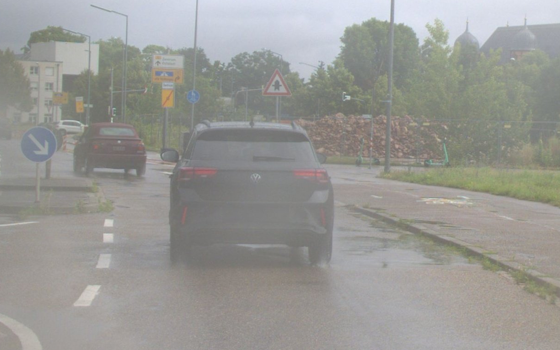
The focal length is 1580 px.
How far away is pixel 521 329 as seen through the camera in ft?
40.2

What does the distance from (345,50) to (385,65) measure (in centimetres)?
118

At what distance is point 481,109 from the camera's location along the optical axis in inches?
2695

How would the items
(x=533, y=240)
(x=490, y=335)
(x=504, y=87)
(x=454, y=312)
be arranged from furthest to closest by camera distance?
1. (x=504, y=87)
2. (x=533, y=240)
3. (x=454, y=312)
4. (x=490, y=335)

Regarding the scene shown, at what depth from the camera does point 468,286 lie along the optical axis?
1593cm

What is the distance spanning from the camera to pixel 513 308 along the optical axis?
13.7 meters

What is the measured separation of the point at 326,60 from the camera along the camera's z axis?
43180 mm

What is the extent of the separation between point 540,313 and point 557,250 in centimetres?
634

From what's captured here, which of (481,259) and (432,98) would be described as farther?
(432,98)

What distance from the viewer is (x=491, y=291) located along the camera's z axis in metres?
15.2

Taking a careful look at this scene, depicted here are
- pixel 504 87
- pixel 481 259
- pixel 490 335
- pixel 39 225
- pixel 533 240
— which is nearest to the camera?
pixel 490 335

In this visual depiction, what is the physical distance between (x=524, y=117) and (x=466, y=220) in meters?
43.7

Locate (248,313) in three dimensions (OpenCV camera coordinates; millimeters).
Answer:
(-267, 1157, 13349)

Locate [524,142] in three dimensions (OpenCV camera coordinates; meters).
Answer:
(10.53, -1.38, 67.84)

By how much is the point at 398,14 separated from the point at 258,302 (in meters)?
29.8

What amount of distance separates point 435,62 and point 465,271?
5158 centimetres

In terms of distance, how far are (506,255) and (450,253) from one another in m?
1.38

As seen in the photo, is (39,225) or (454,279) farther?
(39,225)

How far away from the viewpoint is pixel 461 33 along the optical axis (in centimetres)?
6905

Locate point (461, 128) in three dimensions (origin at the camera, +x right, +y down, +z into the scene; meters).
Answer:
(7.90, -2.01, 68.48)

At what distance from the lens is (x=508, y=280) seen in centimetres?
1627

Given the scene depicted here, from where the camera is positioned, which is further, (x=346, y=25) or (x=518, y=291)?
(x=346, y=25)

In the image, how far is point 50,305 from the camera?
44.8 feet
